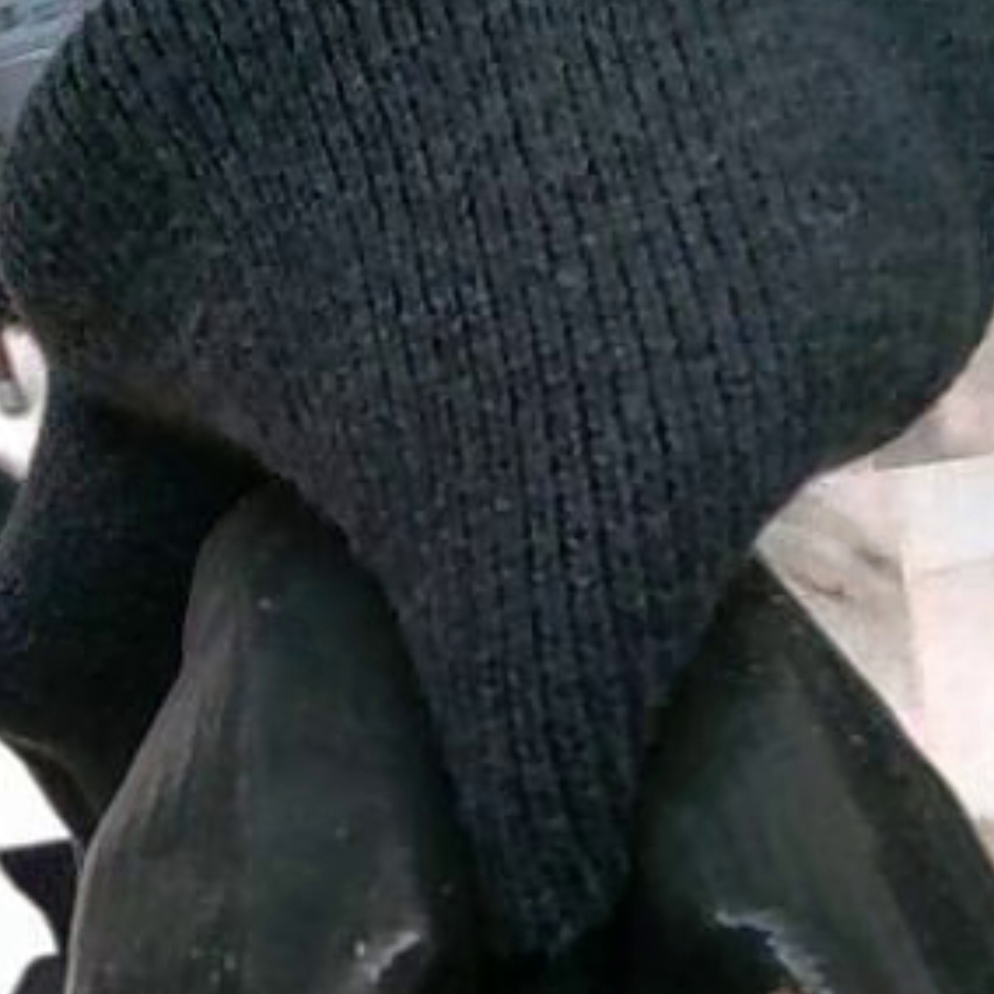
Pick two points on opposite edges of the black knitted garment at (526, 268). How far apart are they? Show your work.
Actual size ≈ 4.0 cm
Edge pixels: (110, 0), (831, 464)
Size in the image = sqrt((831 - 110)^2 + (464 - 0)^2) = 857 px
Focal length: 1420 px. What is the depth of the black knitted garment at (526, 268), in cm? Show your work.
Depth = focal length * actual size / size in the image = 1420 * 4.0 / 857 = 6.6 cm
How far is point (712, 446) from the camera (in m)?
0.060
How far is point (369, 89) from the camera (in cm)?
6.4
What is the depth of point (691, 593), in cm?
6.1
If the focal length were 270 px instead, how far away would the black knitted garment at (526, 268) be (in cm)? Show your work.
Depth = focal length * actual size / size in the image = 270 * 4.0 / 857 = 1.3 cm
